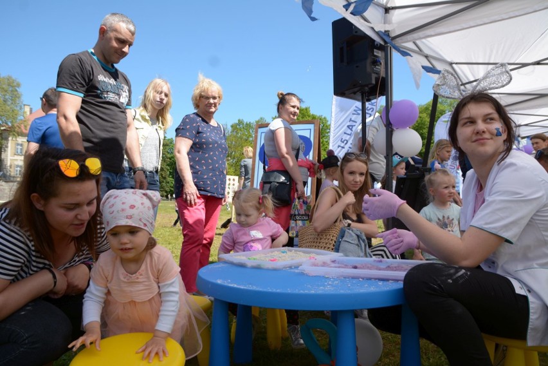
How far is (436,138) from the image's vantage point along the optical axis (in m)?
9.26

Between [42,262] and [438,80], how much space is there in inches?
129

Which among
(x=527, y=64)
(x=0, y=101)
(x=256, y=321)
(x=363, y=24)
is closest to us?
(x=256, y=321)

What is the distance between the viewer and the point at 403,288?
1257 mm

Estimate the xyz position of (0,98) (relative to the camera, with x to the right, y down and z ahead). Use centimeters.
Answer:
(-2478, -760, 3572)

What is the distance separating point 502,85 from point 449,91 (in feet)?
2.76

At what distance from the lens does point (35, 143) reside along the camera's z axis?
2.91 metres

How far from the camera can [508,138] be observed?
4.74 feet

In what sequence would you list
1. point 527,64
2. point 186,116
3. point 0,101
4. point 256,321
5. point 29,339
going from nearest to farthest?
1. point 29,339
2. point 256,321
3. point 186,116
4. point 527,64
5. point 0,101

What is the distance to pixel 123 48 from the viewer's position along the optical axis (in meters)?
2.40

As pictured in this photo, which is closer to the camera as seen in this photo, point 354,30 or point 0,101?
point 354,30

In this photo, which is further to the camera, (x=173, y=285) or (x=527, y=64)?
(x=527, y=64)

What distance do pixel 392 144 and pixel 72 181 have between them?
3.53 m

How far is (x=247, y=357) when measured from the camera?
195 centimetres

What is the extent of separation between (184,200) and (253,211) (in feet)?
1.99

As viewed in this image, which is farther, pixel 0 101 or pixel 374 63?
pixel 0 101

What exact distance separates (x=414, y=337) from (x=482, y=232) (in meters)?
0.44

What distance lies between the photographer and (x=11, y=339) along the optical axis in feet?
4.29

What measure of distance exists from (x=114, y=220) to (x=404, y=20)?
13.2 feet

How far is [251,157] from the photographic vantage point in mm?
7828

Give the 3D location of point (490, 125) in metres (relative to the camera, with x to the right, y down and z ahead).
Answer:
(0.79, -0.21, 1.43)

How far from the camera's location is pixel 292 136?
10.6ft

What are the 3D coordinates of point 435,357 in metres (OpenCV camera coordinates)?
(0.86, 0.93, 2.10)
